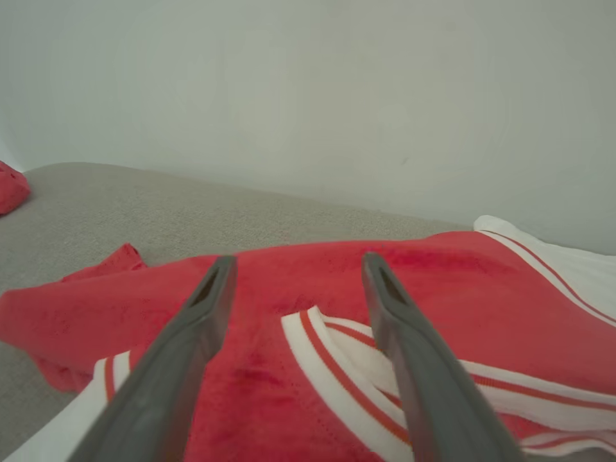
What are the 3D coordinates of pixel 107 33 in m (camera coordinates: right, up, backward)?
(-0.345, 0.340, -0.550)

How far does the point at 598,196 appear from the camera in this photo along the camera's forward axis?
350mm

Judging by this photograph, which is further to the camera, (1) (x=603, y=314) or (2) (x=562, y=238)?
(2) (x=562, y=238)

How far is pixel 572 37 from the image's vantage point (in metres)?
0.302

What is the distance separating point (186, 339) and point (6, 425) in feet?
0.513

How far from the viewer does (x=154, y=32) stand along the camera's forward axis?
0.510 metres

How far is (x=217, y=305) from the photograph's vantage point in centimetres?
8.8

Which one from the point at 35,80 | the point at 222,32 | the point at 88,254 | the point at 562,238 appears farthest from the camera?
the point at 35,80

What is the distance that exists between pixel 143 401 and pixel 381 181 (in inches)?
17.31

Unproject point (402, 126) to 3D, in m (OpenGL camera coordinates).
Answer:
(0.122, 0.135, -0.413)

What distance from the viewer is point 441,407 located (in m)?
0.059

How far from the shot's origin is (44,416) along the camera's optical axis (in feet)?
0.477

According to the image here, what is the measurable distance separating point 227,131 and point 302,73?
0.561ft

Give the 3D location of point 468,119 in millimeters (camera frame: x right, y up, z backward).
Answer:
(189, 132, -376)

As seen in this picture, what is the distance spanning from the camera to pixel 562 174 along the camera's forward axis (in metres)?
0.357

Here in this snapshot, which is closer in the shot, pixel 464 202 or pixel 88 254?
pixel 88 254

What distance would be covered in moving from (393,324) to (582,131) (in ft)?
1.290

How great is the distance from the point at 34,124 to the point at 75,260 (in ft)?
2.612

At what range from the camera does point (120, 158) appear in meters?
0.704

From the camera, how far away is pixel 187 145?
59.7 cm

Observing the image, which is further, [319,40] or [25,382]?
[319,40]

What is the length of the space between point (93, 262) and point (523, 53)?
17.85 inches

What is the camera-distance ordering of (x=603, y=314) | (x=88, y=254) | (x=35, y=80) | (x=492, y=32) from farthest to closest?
(x=35, y=80) > (x=492, y=32) > (x=88, y=254) > (x=603, y=314)
